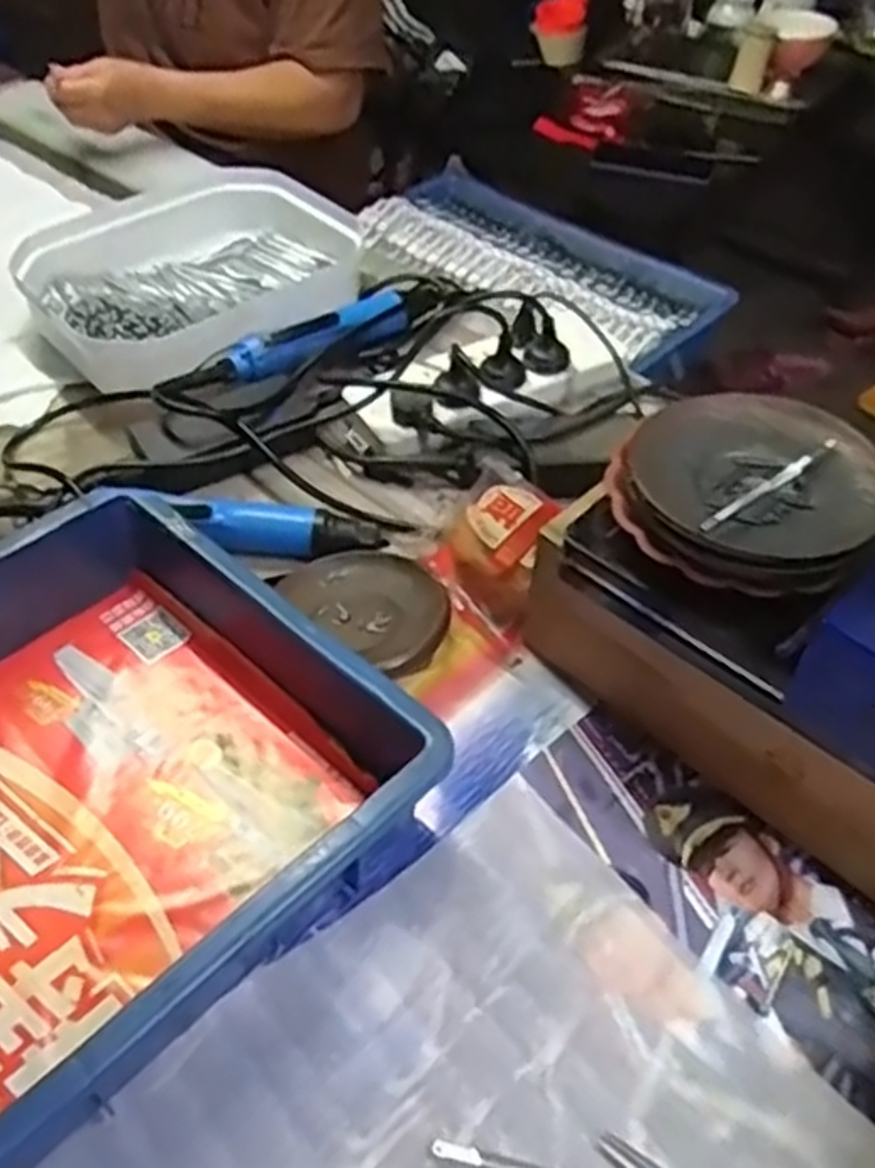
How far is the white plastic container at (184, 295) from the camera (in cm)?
85.1
